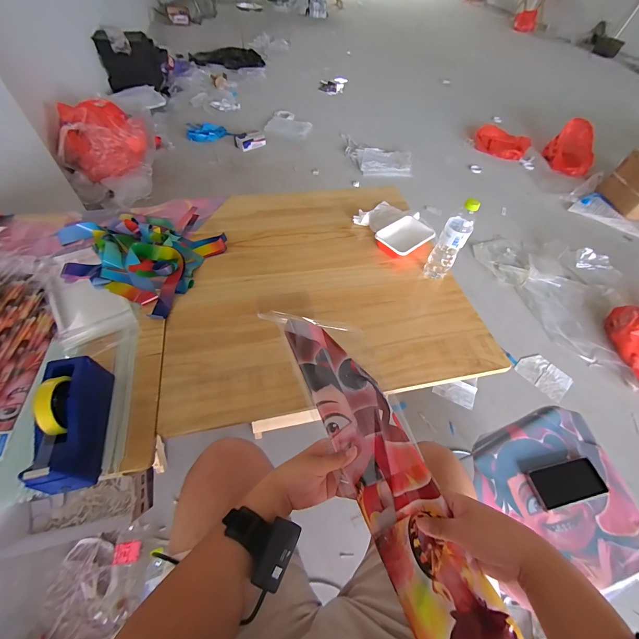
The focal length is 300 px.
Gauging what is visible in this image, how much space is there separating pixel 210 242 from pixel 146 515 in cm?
91.0

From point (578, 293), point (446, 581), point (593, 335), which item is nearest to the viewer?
point (446, 581)

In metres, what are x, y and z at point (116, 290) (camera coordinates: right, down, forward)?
(-0.521, -0.076, 0.766)

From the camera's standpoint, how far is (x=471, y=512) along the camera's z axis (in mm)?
384

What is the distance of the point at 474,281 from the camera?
1528 millimetres

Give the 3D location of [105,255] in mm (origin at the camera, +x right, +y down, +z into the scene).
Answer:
(-575, -172, 802)

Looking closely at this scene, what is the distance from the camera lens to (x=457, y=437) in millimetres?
1107

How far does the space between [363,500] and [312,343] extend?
0.245 meters

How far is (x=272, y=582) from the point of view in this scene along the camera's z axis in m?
0.355

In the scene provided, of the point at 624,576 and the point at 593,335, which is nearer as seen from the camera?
the point at 624,576

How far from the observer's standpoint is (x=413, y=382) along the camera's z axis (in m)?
0.651

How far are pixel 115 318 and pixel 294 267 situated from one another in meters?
0.454

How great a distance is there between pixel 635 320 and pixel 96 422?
1967 mm

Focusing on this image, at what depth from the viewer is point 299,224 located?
93.6 cm

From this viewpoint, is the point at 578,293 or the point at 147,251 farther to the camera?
the point at 578,293

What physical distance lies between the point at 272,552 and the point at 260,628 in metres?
0.117

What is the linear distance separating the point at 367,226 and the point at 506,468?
2.419 ft

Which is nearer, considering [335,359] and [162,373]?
[335,359]

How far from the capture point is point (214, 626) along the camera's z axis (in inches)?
13.44

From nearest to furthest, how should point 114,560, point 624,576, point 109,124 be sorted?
point 624,576, point 114,560, point 109,124

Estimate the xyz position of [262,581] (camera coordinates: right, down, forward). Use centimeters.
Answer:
(-6.8, 31.0, 35.3)

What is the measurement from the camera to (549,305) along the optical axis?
1.465 metres

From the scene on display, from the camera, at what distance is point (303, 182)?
2101mm
